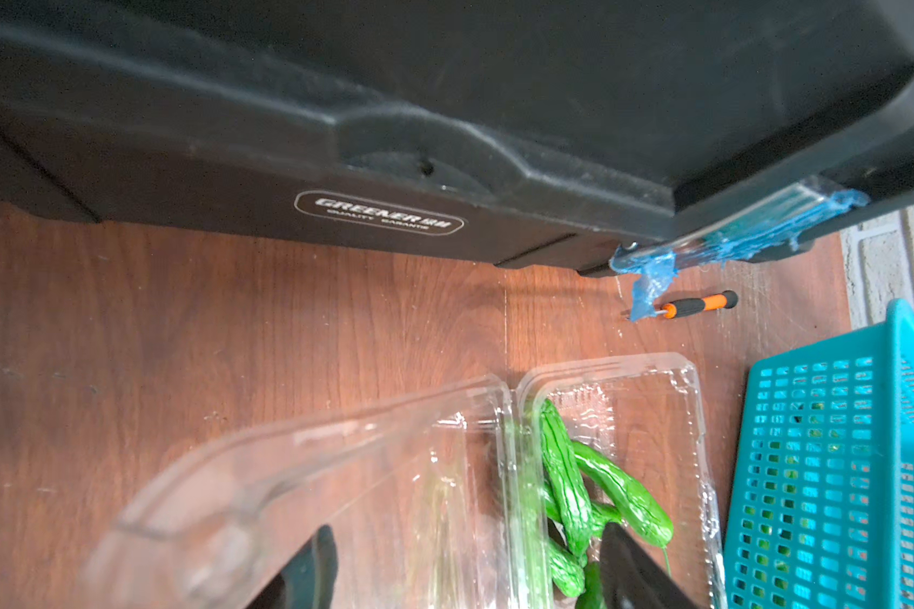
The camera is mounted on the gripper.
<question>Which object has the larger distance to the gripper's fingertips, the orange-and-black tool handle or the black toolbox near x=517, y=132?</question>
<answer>orange-and-black tool handle</answer>
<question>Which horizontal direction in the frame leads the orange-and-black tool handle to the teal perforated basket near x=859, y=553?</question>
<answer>right</answer>
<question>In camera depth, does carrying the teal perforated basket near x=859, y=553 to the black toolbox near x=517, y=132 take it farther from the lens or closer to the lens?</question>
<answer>closer</answer>
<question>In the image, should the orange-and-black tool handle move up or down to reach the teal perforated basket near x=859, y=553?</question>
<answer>down</answer>
